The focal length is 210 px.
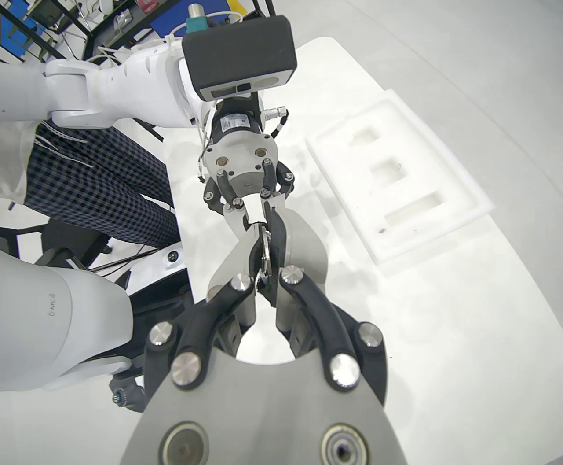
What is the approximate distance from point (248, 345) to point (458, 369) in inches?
14.43

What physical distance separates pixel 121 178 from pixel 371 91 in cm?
85.7

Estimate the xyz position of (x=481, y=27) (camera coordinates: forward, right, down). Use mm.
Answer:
(1006, 1150, -1070)

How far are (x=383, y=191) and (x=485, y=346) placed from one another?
0.985 feet

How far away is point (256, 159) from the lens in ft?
0.683

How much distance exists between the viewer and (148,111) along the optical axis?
306 millimetres

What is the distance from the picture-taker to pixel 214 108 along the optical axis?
0.225 metres

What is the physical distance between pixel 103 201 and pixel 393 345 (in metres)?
0.877

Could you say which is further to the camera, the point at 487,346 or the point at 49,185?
the point at 49,185

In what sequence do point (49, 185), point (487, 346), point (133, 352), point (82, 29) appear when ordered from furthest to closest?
point (82, 29) → point (133, 352) → point (49, 185) → point (487, 346)

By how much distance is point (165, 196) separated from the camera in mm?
918

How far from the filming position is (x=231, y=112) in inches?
8.86

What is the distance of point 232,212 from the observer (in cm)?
19.3

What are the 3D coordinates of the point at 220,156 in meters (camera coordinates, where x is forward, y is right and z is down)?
(0.213, -0.057, -0.065)

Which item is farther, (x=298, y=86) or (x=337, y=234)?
(x=298, y=86)

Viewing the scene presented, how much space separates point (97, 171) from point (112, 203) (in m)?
0.110

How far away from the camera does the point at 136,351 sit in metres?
0.692

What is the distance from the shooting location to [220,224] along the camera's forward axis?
0.516 metres

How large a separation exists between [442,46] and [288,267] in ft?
5.426

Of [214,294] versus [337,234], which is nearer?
[214,294]

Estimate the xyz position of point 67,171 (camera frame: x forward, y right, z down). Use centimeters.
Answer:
(56.2, -59.5, -13.6)

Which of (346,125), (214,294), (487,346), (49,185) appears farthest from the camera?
(49,185)

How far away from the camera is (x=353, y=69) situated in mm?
514
